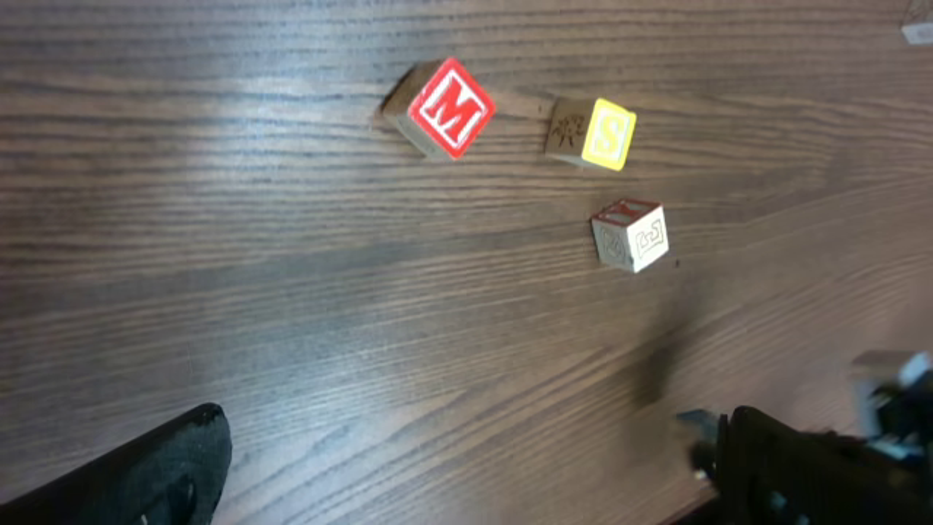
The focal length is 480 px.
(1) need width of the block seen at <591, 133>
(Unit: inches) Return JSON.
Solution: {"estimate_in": 1.7}
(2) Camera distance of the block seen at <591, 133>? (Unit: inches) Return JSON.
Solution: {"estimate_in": 9.1}
